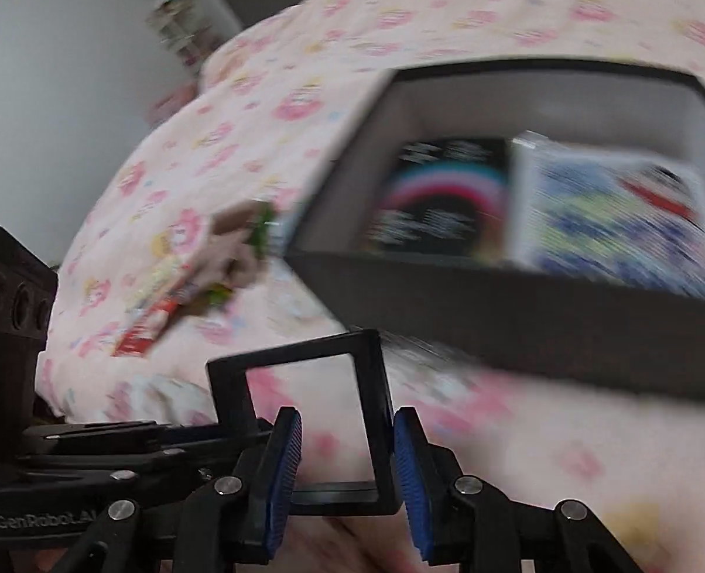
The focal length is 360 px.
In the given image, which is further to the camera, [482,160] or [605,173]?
[482,160]

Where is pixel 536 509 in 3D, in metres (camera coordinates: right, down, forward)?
(0.043, 0.049, 0.062)

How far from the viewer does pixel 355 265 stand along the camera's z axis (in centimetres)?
18.7

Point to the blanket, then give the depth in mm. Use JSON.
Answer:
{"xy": [613, 462], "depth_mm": 140}

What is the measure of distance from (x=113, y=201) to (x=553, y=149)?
0.797 metres

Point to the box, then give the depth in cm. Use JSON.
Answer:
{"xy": [554, 327], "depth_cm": 15.8}

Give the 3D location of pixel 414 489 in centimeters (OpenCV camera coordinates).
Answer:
(1.5, 4.9, 7.7)

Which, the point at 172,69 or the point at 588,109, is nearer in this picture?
the point at 588,109

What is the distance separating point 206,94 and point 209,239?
22.45 inches

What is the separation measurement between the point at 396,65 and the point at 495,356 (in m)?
0.460

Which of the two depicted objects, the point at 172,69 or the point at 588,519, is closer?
the point at 588,519

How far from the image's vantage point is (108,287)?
19.60 inches

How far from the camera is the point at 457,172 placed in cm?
27.3

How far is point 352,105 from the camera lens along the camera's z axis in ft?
1.495

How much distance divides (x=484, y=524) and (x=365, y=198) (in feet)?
0.829

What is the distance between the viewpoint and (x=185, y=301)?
35.8 cm

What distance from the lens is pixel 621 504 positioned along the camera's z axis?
0.121 metres

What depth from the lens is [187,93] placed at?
1825 millimetres

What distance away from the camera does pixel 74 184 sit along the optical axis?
1.578 m
